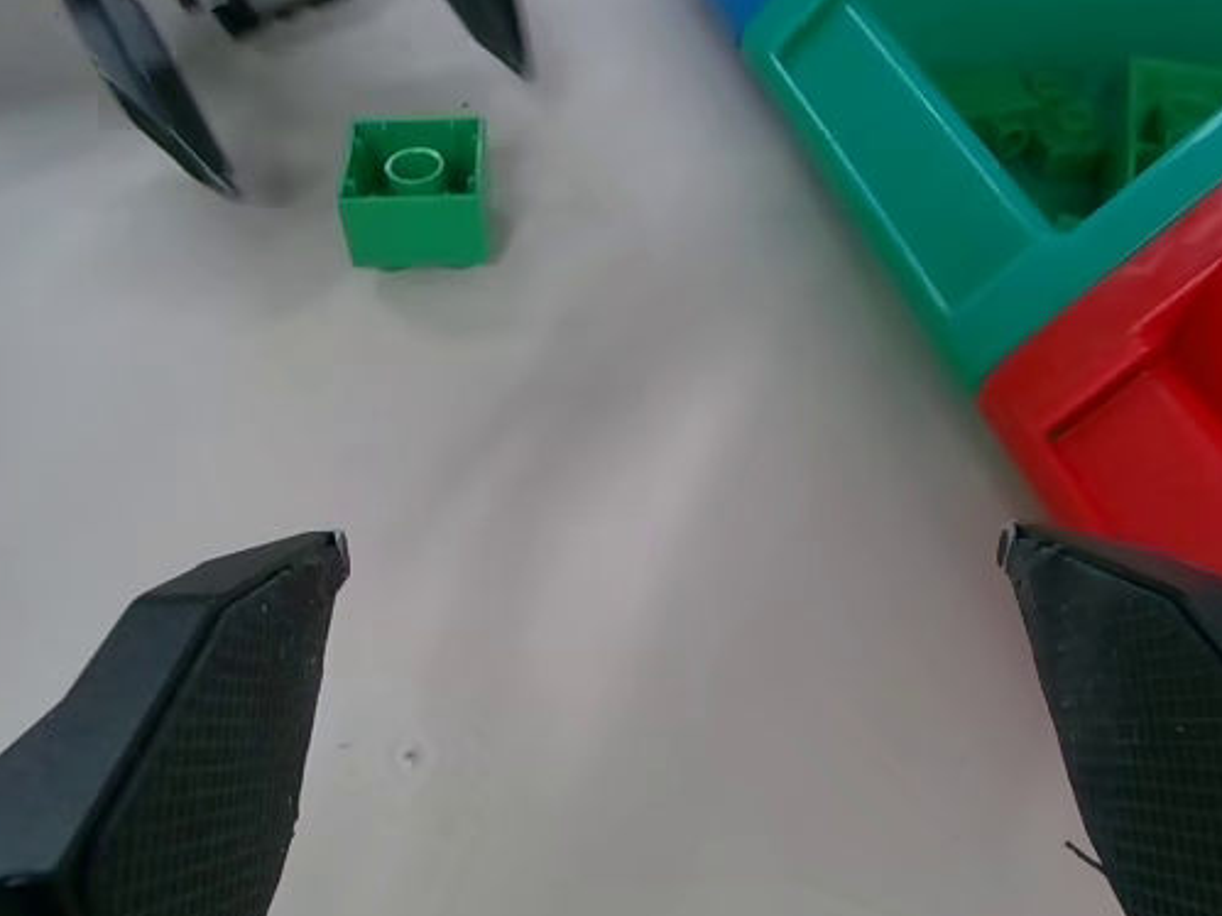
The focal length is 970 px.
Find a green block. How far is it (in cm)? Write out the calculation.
Pixel: (415, 182)
Opposite edges: (338, 195), (488, 191)
Apparent size = √((488 - 338)² + (195 - 191)²) = 150 px
True size ≈ 3.4 cm
Distance from the camera = focal length · true size / apparent size = 970 · 3.4 / 150 = 22.0 cm
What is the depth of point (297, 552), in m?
0.09
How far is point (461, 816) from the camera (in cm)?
16.2
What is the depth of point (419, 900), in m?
0.15
